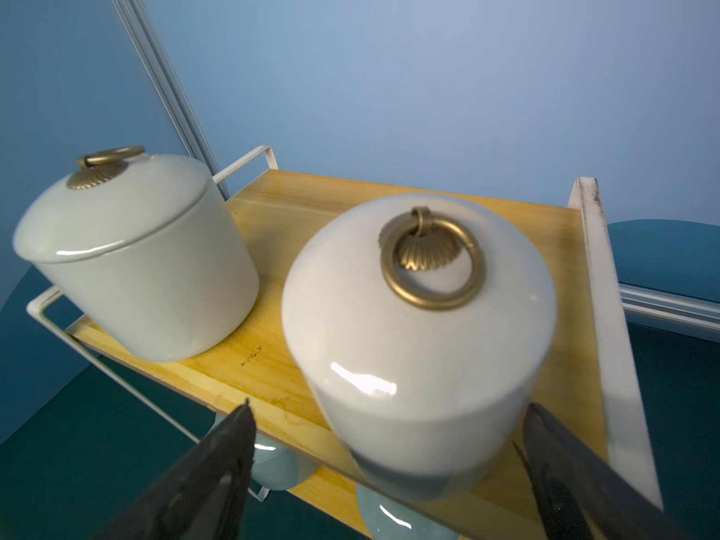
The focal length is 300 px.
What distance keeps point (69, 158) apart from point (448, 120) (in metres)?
0.645

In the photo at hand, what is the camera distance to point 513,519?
0.105 m

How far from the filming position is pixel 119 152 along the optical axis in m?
0.139

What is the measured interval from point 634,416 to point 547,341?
2.88 inches

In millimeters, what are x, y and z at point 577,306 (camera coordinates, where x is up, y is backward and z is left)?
(-18, -158, -120)

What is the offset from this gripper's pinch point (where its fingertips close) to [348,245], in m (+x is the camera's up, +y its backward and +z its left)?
(0.055, -0.001, 0.012)

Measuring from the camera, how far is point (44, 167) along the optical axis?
53.2cm

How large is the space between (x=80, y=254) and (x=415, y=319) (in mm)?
126

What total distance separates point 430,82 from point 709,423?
1.932 feet

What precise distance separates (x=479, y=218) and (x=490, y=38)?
0.383 metres

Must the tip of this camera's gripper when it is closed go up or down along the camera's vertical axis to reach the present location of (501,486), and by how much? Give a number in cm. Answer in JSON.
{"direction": "down", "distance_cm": 2.8}

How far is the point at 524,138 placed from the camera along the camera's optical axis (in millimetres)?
409

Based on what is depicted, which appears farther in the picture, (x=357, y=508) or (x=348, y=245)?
(x=357, y=508)

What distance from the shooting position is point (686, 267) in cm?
40.7

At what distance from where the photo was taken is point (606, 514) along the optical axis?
5.8 centimetres

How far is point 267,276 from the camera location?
0.682ft

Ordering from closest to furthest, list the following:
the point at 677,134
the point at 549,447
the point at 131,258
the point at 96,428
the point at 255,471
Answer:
the point at 549,447
the point at 131,258
the point at 255,471
the point at 677,134
the point at 96,428

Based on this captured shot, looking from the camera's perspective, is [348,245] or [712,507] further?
[712,507]

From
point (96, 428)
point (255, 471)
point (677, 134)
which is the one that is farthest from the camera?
point (96, 428)

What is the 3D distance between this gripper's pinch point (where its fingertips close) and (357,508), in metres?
0.216

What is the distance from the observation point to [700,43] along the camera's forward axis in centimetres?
27.6

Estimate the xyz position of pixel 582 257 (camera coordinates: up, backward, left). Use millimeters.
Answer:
(8, -180, -140)

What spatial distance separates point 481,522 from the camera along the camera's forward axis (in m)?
0.106

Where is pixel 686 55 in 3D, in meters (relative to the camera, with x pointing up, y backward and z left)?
(0.212, -0.285, -0.347)

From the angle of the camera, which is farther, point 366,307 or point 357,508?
point 357,508

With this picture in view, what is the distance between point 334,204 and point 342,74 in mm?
325

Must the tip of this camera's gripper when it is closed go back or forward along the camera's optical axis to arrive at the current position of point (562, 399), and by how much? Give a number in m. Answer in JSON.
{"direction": "forward", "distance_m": 0.031}
